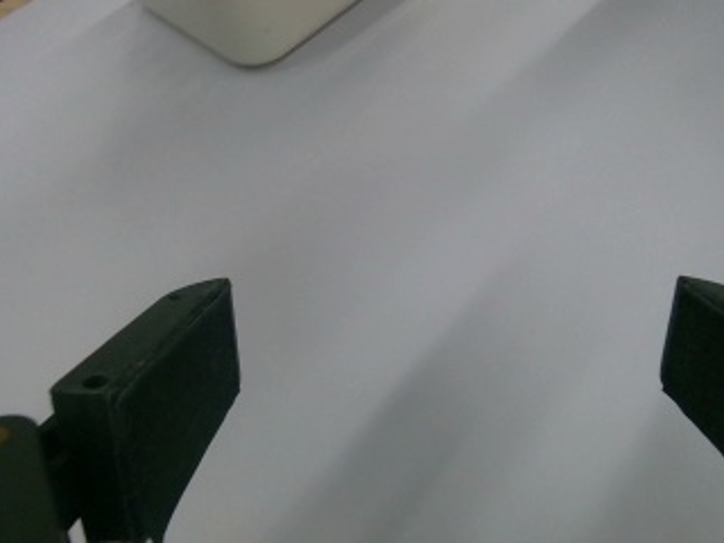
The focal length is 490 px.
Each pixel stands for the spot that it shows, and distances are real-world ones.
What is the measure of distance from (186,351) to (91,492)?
0.072 feet

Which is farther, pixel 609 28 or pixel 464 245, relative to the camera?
pixel 609 28

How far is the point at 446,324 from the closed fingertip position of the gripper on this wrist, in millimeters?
59

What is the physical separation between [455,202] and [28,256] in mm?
181

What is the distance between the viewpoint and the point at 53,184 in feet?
0.77

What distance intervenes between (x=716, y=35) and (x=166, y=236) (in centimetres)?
26.1

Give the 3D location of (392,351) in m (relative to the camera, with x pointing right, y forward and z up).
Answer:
(0.011, 0.167, -0.027)

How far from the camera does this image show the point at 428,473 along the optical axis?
14.6 cm

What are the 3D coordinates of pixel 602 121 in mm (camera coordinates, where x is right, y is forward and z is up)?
(102, 200, 64)

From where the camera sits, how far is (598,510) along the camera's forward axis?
133mm

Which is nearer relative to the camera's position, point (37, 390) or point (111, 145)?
point (37, 390)

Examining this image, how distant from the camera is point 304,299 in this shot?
7.19 inches

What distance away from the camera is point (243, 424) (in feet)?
0.54

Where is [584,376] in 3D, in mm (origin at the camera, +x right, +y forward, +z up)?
(71, 151, -34)

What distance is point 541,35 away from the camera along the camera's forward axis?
0.758 feet

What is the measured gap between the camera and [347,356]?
0.554ft

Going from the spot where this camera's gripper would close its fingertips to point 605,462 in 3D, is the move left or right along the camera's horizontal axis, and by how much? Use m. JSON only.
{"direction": "right", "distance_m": 0.053}

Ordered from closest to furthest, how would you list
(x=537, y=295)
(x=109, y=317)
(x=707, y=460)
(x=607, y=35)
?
(x=707, y=460) → (x=537, y=295) → (x=109, y=317) → (x=607, y=35)

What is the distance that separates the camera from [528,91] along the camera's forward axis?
0.21m

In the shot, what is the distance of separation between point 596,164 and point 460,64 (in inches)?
3.27

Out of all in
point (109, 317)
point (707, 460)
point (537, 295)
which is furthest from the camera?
point (109, 317)

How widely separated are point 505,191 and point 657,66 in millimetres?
98

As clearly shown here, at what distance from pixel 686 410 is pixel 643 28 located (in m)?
0.21

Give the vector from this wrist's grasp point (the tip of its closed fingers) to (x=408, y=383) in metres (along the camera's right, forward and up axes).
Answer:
(-0.003, 0.049, -0.030)

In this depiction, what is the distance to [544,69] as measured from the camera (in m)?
0.22

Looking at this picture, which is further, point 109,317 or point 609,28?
point 609,28

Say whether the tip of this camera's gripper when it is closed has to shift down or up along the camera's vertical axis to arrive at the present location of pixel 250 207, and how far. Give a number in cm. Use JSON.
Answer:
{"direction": "up", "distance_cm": 3.3}
